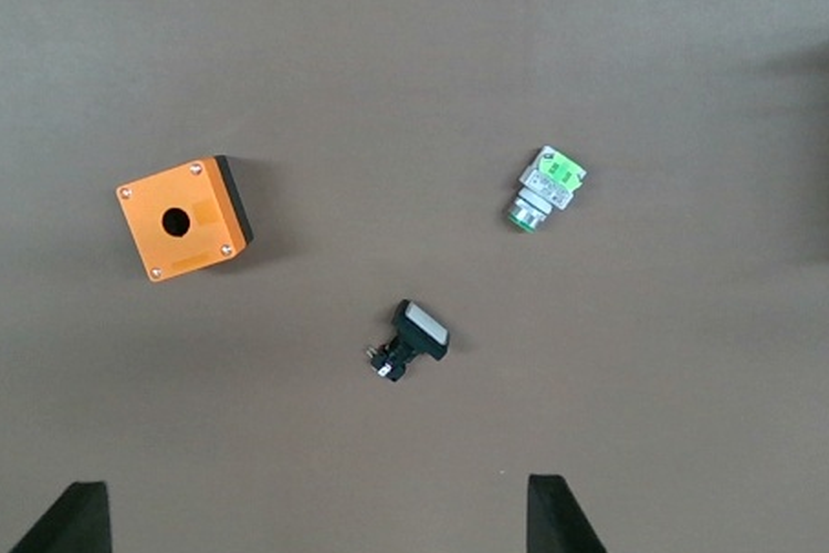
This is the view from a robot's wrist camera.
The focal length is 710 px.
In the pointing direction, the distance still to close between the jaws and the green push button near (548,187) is 380 millimetres.
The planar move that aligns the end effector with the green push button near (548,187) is 147 millimetres to the right and 59 millimetres up.
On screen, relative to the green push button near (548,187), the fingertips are lower.
